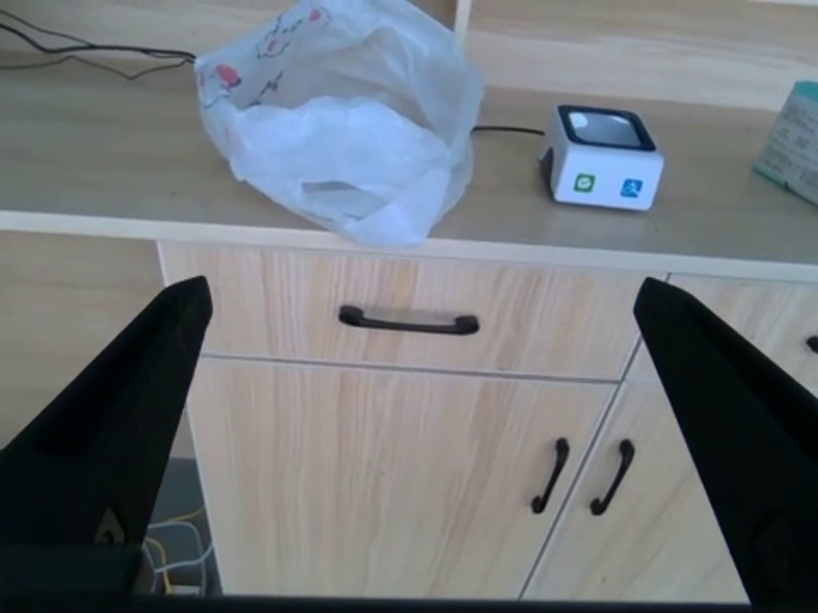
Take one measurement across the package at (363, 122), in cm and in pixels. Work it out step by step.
Physical size ~ 23.2 cm
Opposite edges: (205, 122), (474, 122)
Size in pixels = 474 - 205 = 269 px
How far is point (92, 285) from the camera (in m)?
1.09
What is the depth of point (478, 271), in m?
0.50
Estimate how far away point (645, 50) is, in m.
0.83
